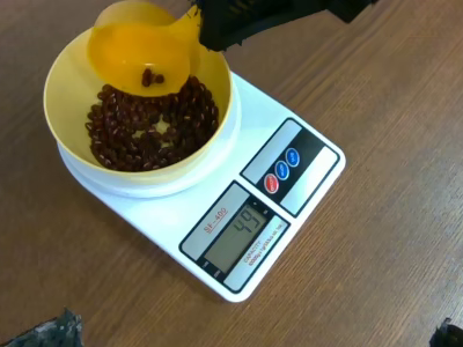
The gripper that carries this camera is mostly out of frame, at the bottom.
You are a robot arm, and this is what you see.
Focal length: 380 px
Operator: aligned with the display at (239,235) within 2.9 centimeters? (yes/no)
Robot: No
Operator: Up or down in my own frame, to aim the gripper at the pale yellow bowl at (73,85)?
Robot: up
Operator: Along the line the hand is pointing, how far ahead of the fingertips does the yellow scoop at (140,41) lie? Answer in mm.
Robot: 197
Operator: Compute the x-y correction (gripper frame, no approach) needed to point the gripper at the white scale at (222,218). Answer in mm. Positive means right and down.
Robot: -28, 59
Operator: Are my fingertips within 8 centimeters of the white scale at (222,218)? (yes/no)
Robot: No
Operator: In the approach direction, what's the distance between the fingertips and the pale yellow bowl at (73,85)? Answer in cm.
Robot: 20.5
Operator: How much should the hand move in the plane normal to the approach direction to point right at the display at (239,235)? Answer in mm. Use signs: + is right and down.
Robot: -16, 70
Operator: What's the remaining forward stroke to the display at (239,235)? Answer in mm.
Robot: 174
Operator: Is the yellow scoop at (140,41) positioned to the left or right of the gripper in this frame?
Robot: left
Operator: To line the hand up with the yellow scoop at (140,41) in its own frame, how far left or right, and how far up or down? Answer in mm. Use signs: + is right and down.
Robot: -78, -63
